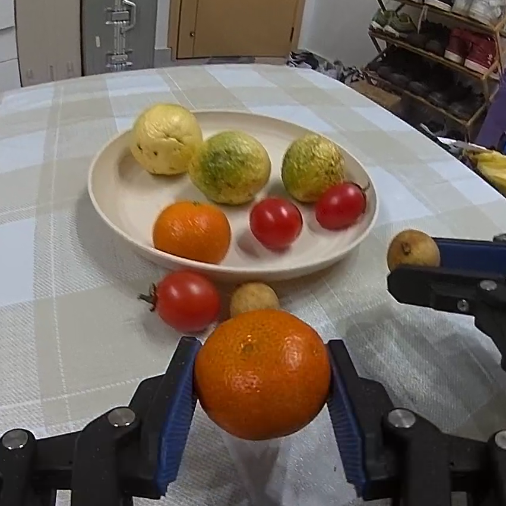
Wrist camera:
Horizontally speaking, is the small brown fruit at (411,246) between the tomato at (275,220) and the left edge of the image? no
To approach the tomato at (275,220) from the side facing the small brown fruit at (411,246), do I come in from the right or left, in the camera view? right
Splitting the image down the middle, would the left piece hold less or more of the cream plate at (127,195) than the right piece? more
